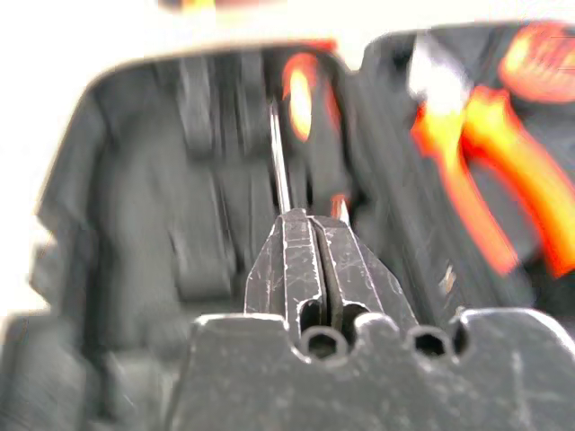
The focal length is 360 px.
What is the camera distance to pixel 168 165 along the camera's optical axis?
179 millimetres

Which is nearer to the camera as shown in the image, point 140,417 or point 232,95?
point 140,417

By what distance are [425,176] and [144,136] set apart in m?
0.15

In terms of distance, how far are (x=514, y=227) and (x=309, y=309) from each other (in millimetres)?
125

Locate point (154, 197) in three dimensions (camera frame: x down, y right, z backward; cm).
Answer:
(-0.9, -6.2, -17.3)

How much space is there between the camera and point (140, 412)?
12.1 centimetres

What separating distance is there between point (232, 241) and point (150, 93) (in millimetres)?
117

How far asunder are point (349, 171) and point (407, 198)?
29 millimetres

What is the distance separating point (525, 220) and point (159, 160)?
6.73 inches

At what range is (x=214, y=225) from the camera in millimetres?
149

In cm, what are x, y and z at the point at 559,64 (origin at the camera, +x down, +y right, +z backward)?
(-8.7, 15.9, -20.4)

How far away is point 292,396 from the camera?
1.67 inches

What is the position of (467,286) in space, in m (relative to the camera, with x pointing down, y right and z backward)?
(0.025, 0.064, -0.123)

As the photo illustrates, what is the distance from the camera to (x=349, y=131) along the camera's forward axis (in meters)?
0.17

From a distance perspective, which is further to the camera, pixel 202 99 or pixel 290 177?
pixel 202 99

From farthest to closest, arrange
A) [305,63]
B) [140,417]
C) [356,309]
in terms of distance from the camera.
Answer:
[305,63] > [140,417] > [356,309]

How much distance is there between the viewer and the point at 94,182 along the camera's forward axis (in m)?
0.17

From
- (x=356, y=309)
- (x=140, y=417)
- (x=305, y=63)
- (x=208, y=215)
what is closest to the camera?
(x=356, y=309)

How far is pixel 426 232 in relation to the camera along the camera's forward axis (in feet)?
0.44

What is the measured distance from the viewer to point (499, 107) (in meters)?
0.18

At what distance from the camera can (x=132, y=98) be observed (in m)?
0.20

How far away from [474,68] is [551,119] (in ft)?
0.16

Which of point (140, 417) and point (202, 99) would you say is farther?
point (202, 99)
